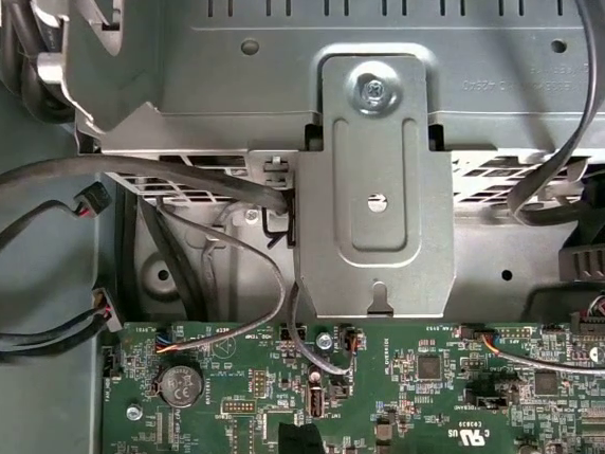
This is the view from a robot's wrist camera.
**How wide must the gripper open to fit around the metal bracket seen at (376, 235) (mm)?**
From the image, the width of the metal bracket seen at (376, 235) is estimated at 49 mm.

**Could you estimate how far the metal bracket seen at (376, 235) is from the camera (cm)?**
Relative to the camera, the metal bracket seen at (376, 235) sits at a depth of 12.8 cm.

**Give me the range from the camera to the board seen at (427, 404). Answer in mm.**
Seen from the camera, the board seen at (427, 404) lies at a depth of 205 mm.

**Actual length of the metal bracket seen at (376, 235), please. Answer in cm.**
Physically, the metal bracket seen at (376, 235) is about 8.1 cm in length.

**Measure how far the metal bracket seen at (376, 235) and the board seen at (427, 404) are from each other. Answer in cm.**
Going straight from the metal bracket seen at (376, 235) to the board seen at (427, 404) covers 11.9 cm.

